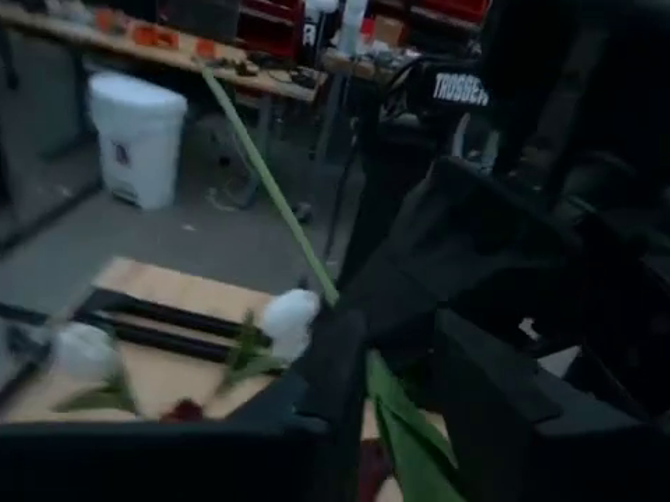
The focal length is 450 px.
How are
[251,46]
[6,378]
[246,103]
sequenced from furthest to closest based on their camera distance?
[246,103], [251,46], [6,378]

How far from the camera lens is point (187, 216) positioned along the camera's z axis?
2.583 metres

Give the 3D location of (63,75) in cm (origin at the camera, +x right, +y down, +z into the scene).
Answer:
(-226.9, -146.8, 391.1)

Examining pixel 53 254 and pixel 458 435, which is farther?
pixel 53 254

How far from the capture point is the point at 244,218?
271.3 centimetres

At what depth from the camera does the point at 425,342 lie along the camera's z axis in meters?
0.135

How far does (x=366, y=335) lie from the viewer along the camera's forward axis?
0.092m

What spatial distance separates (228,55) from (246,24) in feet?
3.111

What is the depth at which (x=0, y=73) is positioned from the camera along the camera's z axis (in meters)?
3.600

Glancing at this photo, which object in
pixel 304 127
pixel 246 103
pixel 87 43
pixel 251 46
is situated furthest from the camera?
pixel 304 127

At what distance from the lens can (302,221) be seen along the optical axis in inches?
111.42

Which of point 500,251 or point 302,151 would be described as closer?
point 500,251

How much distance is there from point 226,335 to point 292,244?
6.228 feet

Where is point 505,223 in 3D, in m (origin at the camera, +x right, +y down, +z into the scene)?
(0.054, -0.009, 0.140)

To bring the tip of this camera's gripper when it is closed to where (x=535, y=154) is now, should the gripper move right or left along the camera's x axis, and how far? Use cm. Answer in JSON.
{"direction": "right", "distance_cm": 4.9}

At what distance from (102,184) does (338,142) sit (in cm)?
147.6

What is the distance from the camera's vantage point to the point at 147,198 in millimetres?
2545

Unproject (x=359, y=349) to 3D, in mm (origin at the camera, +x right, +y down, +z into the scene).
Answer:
(5, 18, 84)

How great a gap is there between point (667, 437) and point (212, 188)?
302.6 centimetres

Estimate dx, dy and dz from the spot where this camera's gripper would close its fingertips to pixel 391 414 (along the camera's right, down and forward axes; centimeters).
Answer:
(-0.1, 2.4, 1.3)

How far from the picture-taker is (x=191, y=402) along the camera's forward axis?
0.610m

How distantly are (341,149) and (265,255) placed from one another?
42.74 inches

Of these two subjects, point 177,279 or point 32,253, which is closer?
point 177,279

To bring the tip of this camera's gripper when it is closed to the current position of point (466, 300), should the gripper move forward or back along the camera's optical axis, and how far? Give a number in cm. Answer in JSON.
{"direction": "forward", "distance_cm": 2.9}

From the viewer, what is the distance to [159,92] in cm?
233.2

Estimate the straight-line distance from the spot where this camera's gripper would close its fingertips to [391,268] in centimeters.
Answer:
3.9

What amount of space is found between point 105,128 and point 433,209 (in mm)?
2551
